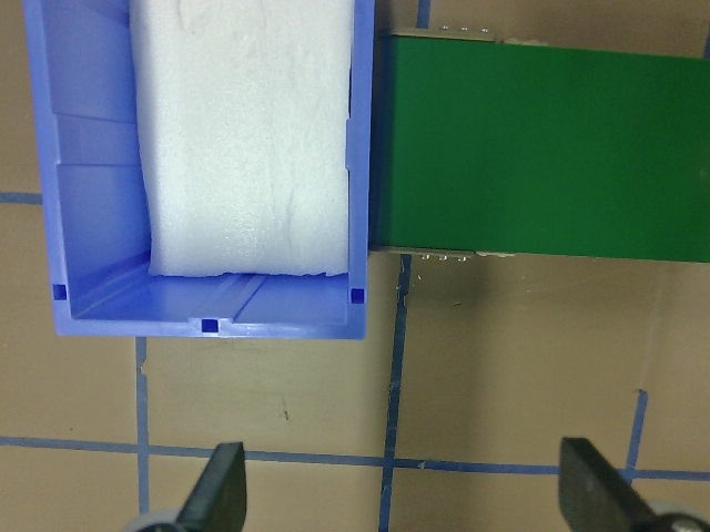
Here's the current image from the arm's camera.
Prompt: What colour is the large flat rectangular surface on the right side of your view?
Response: Green

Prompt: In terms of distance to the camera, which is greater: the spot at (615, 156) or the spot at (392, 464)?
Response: the spot at (392, 464)

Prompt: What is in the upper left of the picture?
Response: It is a plastic bin with a foam-like block inside.

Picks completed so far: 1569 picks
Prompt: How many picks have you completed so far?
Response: 1569 picks

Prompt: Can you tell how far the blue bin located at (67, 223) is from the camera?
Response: 13 in

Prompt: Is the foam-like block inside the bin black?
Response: No, the foam-like block in the bin is white.

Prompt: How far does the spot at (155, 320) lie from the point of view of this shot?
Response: 13 in

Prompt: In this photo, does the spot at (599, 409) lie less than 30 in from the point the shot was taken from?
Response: yes

